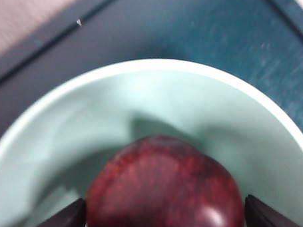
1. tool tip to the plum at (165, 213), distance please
2.9 centimetres
